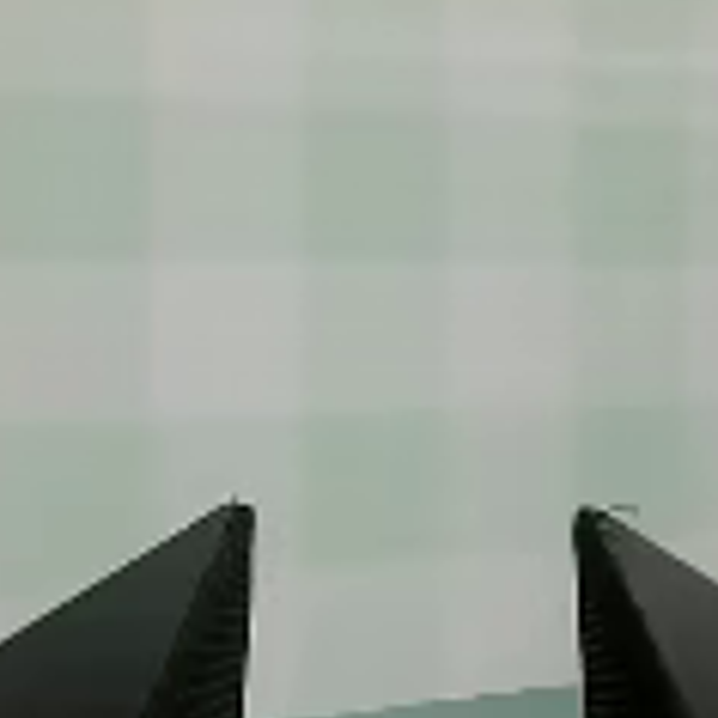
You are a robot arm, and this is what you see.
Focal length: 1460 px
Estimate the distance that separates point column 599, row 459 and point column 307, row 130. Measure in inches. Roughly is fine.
5 in.
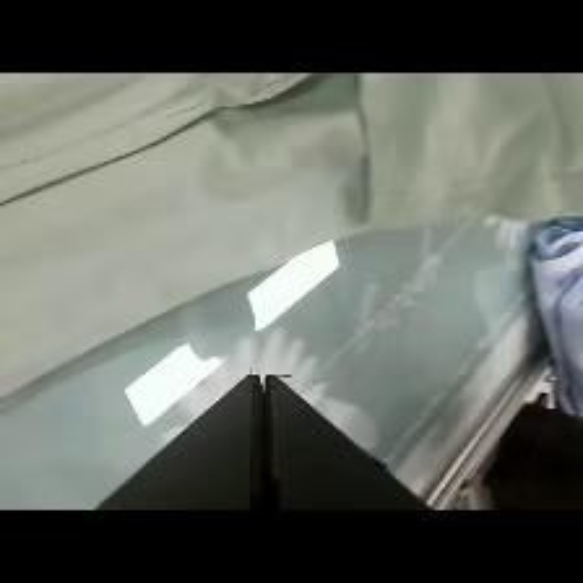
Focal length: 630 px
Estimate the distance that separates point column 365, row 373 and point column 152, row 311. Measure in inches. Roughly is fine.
7 in.
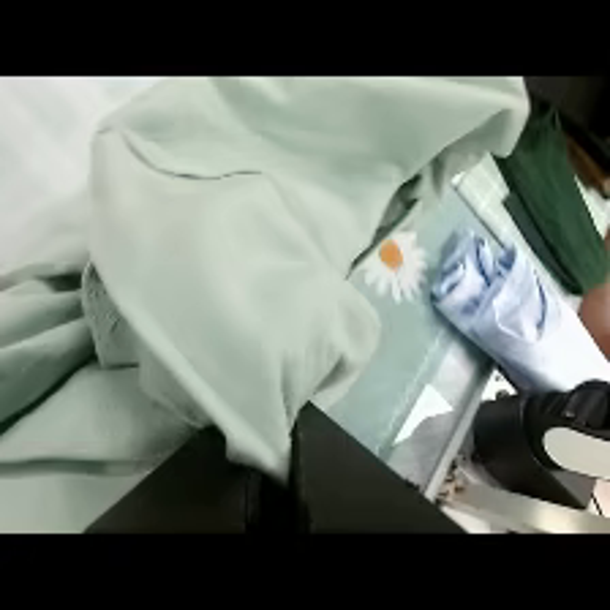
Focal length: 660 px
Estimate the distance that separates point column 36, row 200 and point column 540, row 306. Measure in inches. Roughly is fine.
25 in.
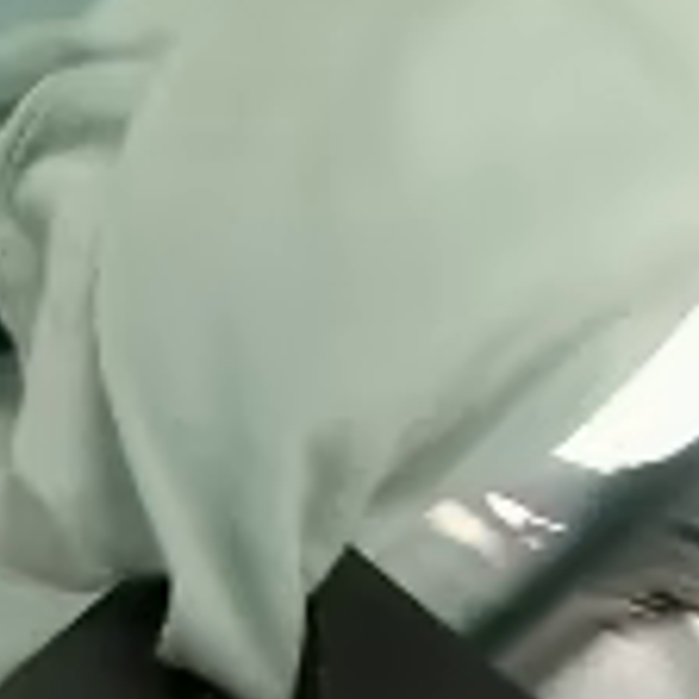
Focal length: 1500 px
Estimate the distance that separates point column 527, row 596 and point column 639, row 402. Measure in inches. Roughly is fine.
3 in.
